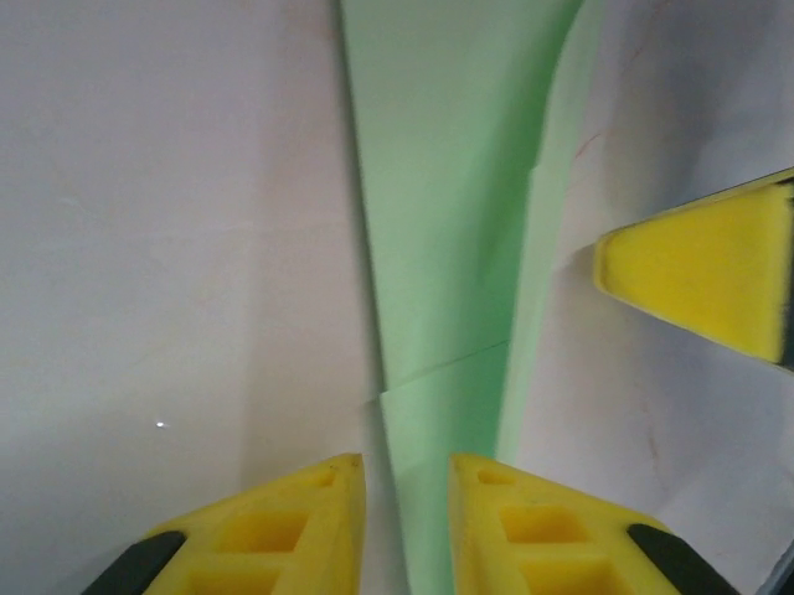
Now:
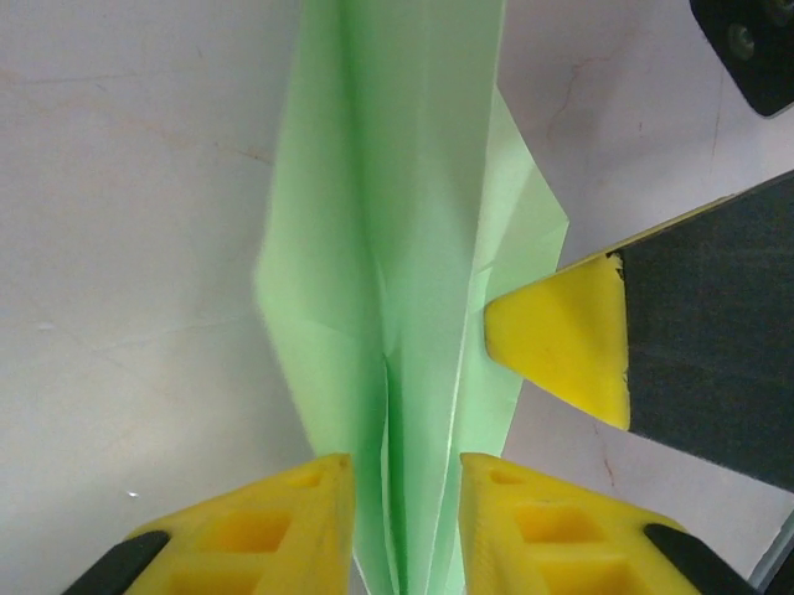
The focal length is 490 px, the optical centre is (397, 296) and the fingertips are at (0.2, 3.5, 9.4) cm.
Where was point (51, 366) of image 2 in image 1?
[75, 253]
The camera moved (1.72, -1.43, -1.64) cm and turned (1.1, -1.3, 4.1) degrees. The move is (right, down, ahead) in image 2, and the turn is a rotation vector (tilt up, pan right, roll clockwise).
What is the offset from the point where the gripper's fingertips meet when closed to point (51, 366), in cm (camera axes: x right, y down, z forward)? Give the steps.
In image 1: (75, 253)
Lens distortion: small
Without the rotation = (75, 253) rotated by (-1.1, 1.3, -4.1) degrees = (89, 285)
Parallax in y = 285 - 366 = -81 px
Pixels from centre = 285 - 296 = -11 px
Depth = (focal length · move down - pixels from centre · move ahead) / parallax = (490 · (-1.43) - (-11) · (-1.64)) / (-81) = (-700.7 - 18.04) / (-81) = -718.74 / (-81) = 8.9 cm
Right of the camera = (x - centre x) · depth / focal length = (51 - 397) · 8.9 / 490 = -6.3 cm
Down from the camera = (y - centre y) · depth / focal length = (366 - 296) · 8.9 / 490 = 1.3 cm
Offset = (right, down, depth) - fingertips = (-6.3, 1.3, 8.9) - (0.2, 3.5, 9.4) = (-6.5, -2.2, -0.5) cm
Would closing now pinch that exact spot? no
